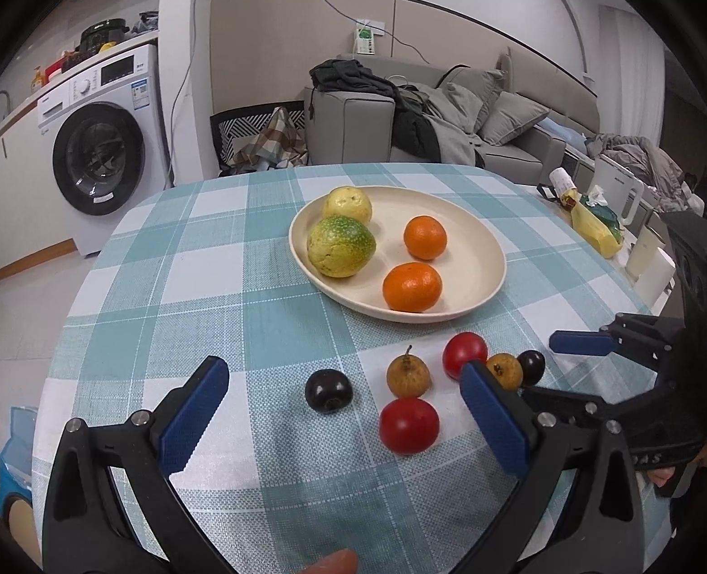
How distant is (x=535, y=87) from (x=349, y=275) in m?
2.511

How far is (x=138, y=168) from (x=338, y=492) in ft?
3.722

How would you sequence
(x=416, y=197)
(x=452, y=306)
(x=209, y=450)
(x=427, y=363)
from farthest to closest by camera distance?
(x=416, y=197), (x=452, y=306), (x=427, y=363), (x=209, y=450)

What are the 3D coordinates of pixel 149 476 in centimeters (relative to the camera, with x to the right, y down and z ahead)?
(-4.7, 4.5, 4.0)

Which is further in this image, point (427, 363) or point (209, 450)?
point (427, 363)

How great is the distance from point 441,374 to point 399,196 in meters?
0.214

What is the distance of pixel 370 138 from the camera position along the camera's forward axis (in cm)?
85.0

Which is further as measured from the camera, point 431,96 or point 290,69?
point 290,69

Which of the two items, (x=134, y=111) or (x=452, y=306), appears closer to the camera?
(x=452, y=306)

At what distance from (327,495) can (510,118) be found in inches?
66.12

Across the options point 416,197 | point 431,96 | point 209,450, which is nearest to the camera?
point 209,450

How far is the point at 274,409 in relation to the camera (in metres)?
0.146

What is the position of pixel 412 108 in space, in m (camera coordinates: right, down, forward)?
(0.228, -0.666, 0.871)

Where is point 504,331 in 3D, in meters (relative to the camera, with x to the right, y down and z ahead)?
(0.122, 0.036, 0.198)

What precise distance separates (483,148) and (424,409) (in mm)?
1319

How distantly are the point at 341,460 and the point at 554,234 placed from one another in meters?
0.401

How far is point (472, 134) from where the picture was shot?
108.8cm

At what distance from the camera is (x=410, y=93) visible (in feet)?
3.097

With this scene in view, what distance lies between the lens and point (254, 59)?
3.387 feet

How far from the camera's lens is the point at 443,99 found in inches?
40.94

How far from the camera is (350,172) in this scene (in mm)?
410

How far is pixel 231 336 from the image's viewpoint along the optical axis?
0.588ft

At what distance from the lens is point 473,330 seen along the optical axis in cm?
19.8
